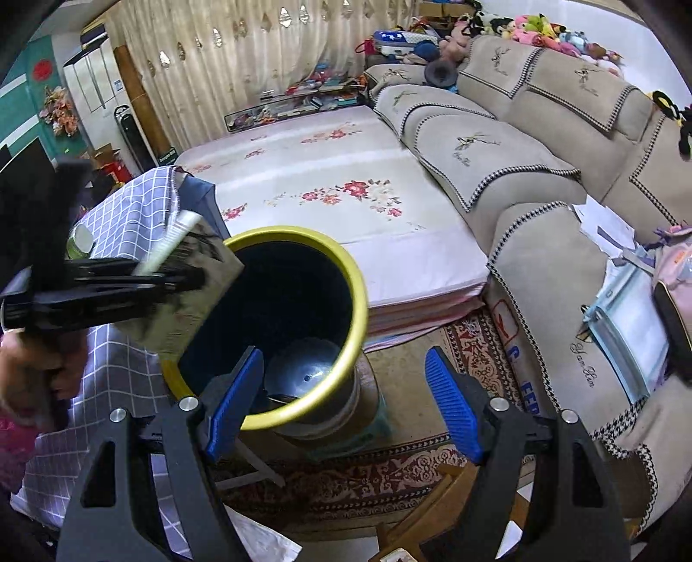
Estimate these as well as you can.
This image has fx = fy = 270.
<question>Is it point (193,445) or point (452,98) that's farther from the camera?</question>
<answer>Point (452,98).</answer>
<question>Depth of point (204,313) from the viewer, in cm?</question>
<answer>21.7 cm.</answer>
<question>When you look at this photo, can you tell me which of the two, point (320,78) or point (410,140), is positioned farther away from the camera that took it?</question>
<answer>Point (320,78).</answer>
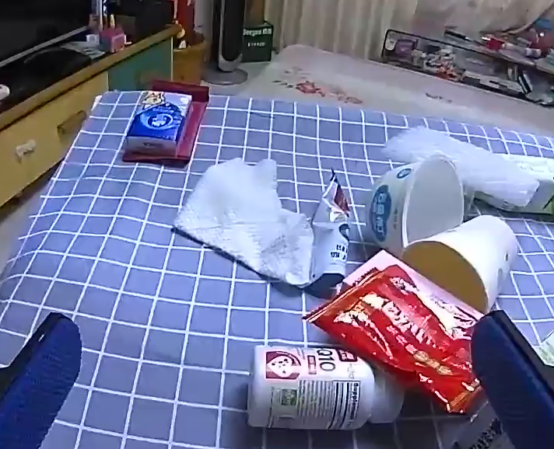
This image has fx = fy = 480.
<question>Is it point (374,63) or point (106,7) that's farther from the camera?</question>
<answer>Point (374,63).</answer>
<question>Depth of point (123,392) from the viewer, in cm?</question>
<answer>26.7 cm.</answer>
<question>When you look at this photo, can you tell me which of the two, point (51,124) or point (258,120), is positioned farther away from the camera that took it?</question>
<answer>Point (51,124).</answer>
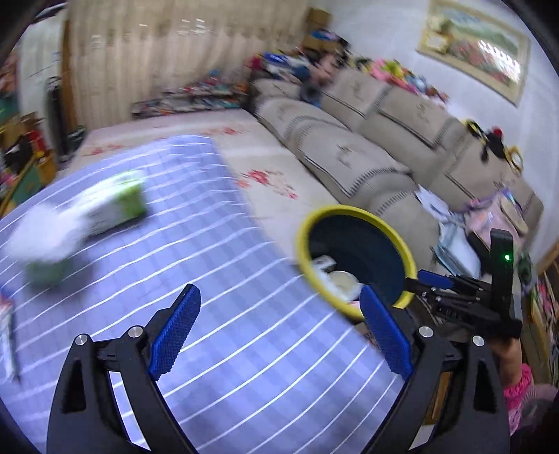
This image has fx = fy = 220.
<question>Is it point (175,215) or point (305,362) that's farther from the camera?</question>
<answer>Point (175,215).</answer>
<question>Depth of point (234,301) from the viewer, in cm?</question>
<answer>19.4 cm.</answer>
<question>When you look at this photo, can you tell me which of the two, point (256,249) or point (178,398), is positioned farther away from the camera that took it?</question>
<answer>Point (256,249).</answer>
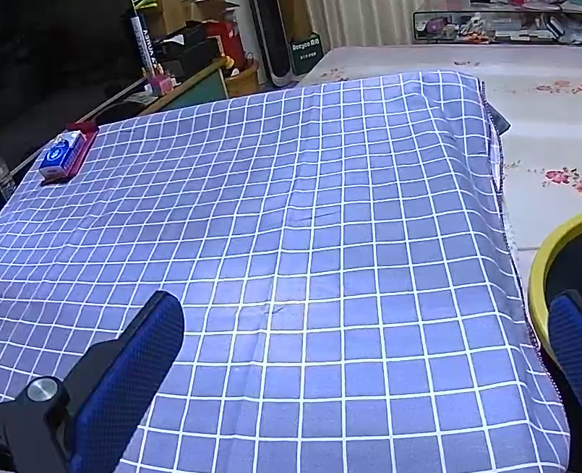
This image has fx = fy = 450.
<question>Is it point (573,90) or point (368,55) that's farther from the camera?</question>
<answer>Point (368,55).</answer>
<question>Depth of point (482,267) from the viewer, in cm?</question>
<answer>29.9 cm.</answer>
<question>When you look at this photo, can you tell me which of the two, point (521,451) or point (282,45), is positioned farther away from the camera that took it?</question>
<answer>Point (282,45).</answer>
